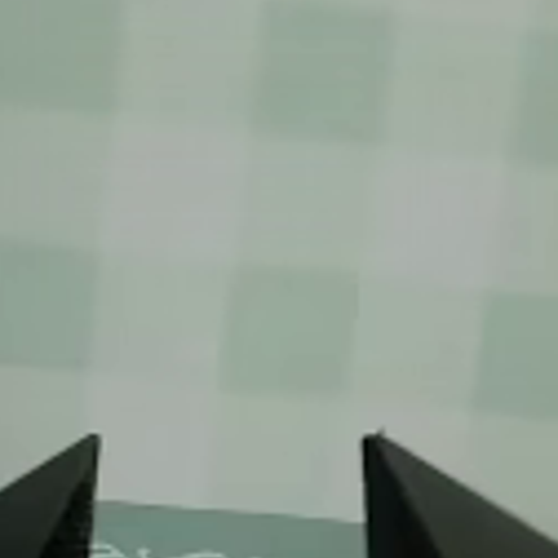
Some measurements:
camera to point (x=352, y=245) distance pls

0.324 metres

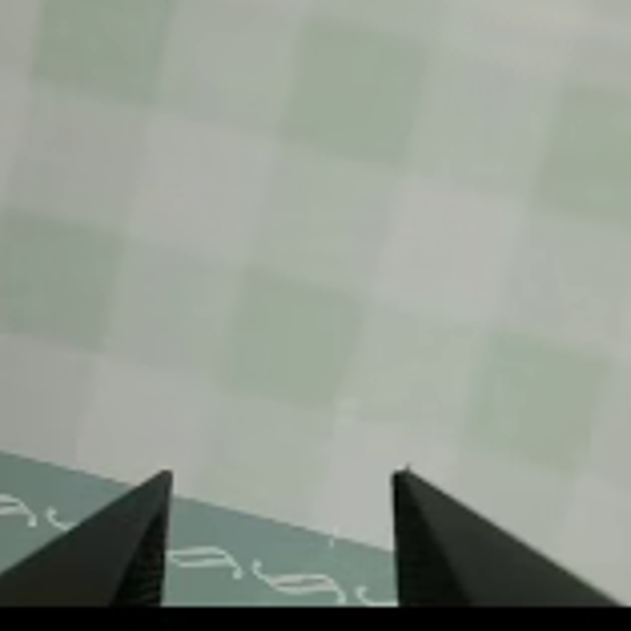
camera to point (x=134, y=150) distance pls

0.293 metres

